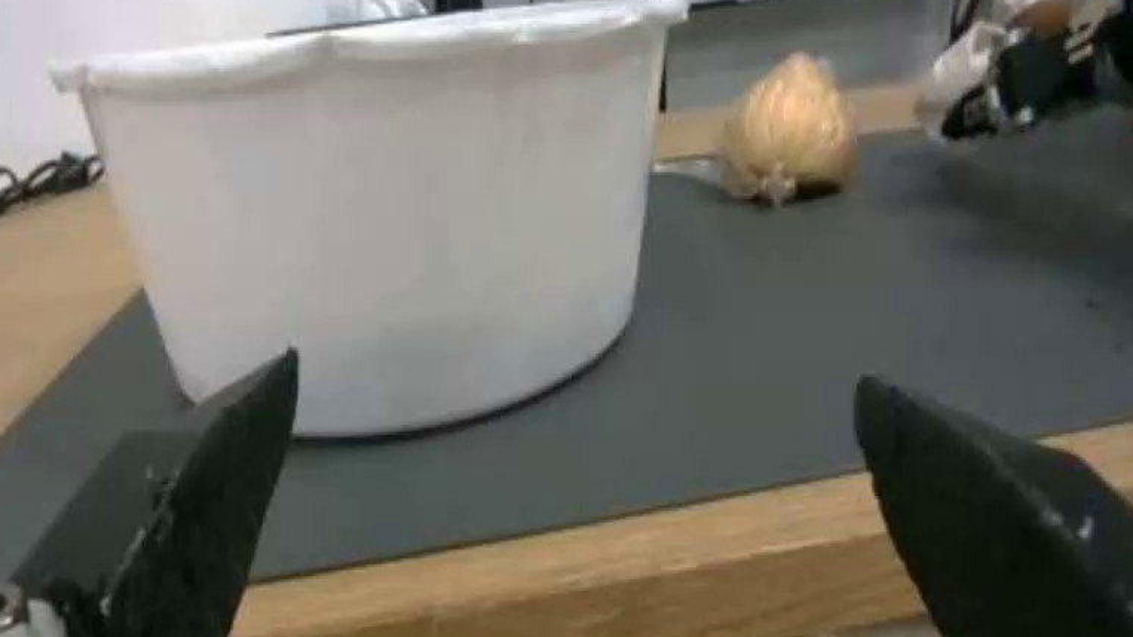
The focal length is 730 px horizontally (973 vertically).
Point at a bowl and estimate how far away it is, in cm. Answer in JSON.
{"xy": [376, 208], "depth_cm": 20.0}
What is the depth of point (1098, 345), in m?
0.248
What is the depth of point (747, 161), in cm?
41.8
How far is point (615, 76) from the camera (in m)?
0.219
